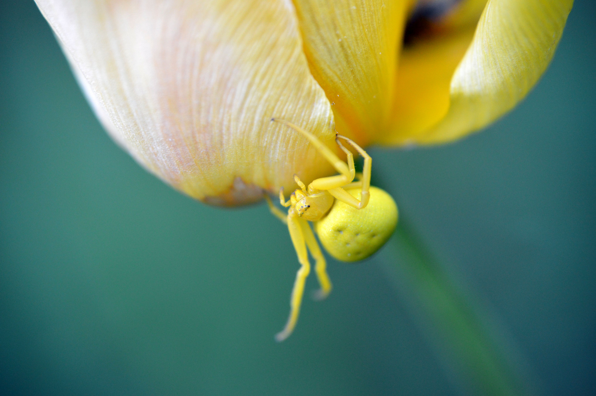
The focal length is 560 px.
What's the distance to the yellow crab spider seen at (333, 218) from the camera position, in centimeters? 4.9cm or so.
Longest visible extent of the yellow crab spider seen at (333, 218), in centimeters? Roughly 1.8cm.
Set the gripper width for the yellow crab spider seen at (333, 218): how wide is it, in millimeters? Around 11mm, I'd say.
